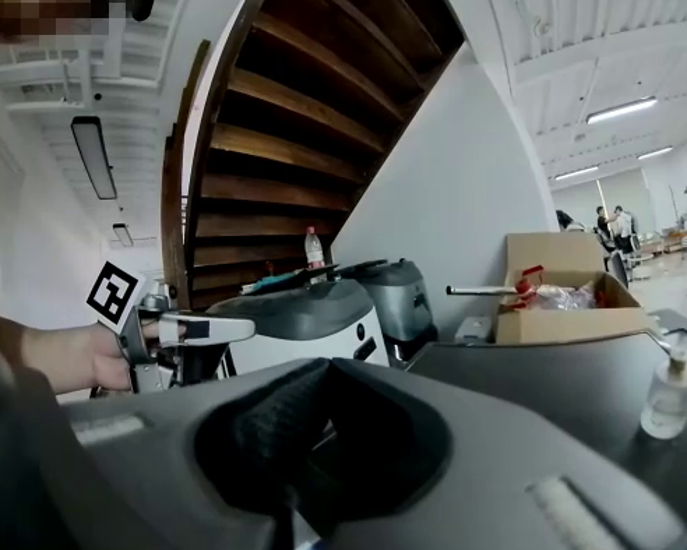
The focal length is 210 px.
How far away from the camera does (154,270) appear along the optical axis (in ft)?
11.744

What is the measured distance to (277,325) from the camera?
0.496 m

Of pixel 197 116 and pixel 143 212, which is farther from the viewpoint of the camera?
pixel 143 212

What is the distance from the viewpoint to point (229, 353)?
550mm

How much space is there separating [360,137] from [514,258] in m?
1.251

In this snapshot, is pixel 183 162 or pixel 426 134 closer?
pixel 183 162

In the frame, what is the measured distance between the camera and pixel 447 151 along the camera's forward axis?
127.1cm

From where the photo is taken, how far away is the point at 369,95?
1.031 m

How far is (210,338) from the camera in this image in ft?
0.663

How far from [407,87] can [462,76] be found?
45.5 centimetres

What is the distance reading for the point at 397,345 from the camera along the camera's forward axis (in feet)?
3.583

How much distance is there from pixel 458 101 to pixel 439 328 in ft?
5.563

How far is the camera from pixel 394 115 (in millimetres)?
1254

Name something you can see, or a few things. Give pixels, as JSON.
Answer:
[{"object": "small bottle", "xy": [668, 399]}]

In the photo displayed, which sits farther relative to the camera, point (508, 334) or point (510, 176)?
point (510, 176)

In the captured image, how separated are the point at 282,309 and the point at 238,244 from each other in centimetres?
123.1

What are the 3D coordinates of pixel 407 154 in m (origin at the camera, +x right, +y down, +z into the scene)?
(0.502, -0.919, 1.440)

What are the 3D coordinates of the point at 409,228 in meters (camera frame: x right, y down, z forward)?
(0.513, -0.354, 1.564)
